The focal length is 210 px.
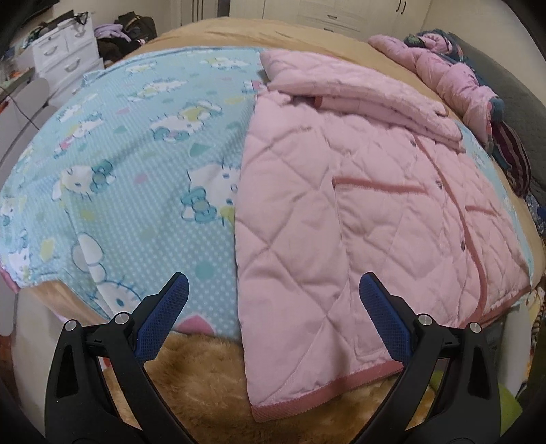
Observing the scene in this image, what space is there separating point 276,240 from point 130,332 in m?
0.116

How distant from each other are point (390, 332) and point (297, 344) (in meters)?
0.064

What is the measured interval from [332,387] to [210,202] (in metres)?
0.187

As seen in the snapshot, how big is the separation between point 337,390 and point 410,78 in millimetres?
1313

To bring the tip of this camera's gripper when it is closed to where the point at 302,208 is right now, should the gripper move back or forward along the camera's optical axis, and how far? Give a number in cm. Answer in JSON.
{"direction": "forward", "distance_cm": 4.2}

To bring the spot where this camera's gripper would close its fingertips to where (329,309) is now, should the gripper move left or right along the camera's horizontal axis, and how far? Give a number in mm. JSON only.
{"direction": "right", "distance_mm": 42}

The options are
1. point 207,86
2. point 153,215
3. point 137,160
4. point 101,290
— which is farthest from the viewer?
point 207,86

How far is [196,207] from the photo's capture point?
189 mm

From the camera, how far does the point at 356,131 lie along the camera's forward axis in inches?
10.42

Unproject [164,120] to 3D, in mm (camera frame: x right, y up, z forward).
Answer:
(-159, 144, 257)

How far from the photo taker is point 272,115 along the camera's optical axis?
24.0cm

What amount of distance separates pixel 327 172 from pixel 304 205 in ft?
0.169

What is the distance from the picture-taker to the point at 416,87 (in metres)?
0.662

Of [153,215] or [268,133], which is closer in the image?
[153,215]

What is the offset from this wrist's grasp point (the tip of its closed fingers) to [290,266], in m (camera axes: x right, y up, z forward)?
(0.013, 0.000, 0.016)

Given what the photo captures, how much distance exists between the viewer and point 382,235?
0.562 feet

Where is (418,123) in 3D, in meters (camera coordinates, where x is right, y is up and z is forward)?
(0.282, 0.183, 0.303)

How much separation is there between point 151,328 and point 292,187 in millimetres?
152

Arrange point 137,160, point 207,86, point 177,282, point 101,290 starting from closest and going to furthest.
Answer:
point 177,282 → point 101,290 → point 137,160 → point 207,86

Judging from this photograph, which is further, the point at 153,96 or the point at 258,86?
the point at 258,86

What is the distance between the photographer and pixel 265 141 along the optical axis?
210 millimetres

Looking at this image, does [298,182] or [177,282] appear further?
[298,182]

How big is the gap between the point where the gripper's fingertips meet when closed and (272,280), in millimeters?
13

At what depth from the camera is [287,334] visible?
118 mm

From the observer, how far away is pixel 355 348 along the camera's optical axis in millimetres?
127

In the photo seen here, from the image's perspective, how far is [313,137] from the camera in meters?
0.231

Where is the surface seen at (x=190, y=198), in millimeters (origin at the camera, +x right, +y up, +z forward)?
(-79, 18, 192)
